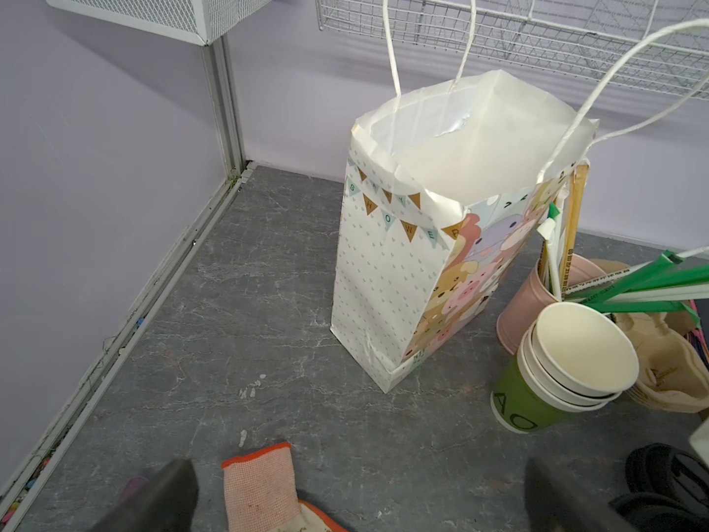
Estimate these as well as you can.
the gift bag at (389, 265) side relative to gripper (left/right) = Right.
fingertips to the gift bag at (389, 265) along approach axis = 201 mm.
